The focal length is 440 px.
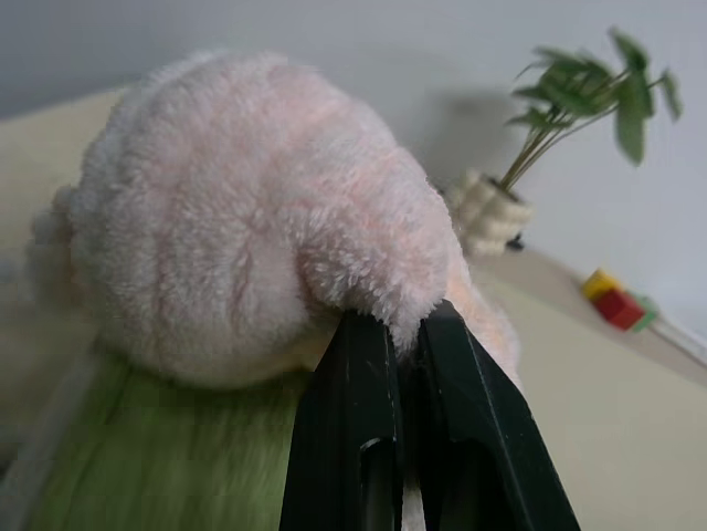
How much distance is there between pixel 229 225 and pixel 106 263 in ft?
0.09

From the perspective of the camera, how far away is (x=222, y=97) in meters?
0.09

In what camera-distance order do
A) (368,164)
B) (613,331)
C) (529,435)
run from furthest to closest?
(613,331)
(368,164)
(529,435)

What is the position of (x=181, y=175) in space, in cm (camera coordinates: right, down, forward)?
(-3.2, -1.7, 8.1)

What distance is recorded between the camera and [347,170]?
8.1cm

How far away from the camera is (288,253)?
0.257ft

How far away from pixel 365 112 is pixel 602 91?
46.7 centimetres

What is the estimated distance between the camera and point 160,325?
0.273 feet

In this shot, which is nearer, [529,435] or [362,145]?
[529,435]

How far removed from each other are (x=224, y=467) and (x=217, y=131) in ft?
0.25

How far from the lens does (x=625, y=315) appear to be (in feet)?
2.01

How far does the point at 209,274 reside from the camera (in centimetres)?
7.8

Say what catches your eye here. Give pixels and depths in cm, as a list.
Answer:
- green cloth [167, 454]: 9.7 cm

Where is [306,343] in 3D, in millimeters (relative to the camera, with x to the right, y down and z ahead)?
(-9, 15, 84)

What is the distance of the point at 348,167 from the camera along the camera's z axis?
0.266ft

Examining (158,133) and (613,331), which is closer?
(158,133)

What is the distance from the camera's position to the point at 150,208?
8.0 centimetres
